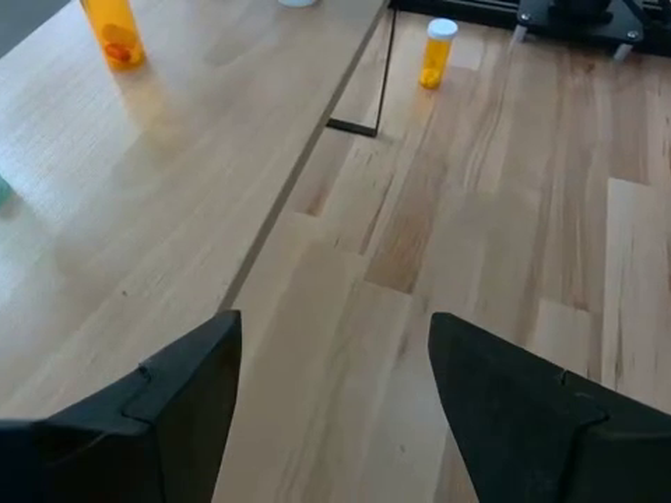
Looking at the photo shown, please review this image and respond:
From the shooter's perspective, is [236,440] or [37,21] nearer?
[236,440]

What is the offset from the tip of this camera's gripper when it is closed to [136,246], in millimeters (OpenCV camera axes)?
(-85, -22, 72)

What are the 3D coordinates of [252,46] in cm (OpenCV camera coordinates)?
(-4.8, -11.8, 25.9)

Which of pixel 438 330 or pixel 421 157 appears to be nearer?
pixel 438 330

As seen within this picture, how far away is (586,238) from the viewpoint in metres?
0.373

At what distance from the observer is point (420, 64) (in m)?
0.493

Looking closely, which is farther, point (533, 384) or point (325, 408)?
point (325, 408)

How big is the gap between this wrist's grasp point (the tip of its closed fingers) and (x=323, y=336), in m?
0.214

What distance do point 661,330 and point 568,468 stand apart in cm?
33.2

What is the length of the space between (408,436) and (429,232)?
160 mm

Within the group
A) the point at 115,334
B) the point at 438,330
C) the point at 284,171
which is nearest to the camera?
the point at 438,330

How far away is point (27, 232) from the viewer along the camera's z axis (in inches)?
7.23

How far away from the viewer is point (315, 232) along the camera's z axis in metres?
0.370

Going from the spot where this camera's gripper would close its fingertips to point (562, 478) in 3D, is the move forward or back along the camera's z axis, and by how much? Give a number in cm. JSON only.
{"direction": "back", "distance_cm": 4.5}

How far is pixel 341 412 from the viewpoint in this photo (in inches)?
11.47

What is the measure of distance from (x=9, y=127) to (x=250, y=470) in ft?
0.767

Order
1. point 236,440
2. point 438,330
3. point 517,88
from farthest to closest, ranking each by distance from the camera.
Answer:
point 517,88, point 236,440, point 438,330

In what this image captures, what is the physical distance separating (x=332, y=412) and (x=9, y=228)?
20.9 cm

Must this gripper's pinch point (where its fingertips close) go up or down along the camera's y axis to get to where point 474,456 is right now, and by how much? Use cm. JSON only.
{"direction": "down", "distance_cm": 1.9}

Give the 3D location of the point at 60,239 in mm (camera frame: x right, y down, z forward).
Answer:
(-116, -5, 182)

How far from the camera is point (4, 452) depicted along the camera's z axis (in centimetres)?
3.2

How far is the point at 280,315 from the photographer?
0.328 m

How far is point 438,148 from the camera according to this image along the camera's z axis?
425mm

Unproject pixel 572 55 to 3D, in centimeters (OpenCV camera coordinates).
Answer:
(25.5, -21.2, 50.6)

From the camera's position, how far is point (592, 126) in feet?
1.461

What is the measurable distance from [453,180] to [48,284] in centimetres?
32.6

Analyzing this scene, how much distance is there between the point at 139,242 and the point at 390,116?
0.324 metres
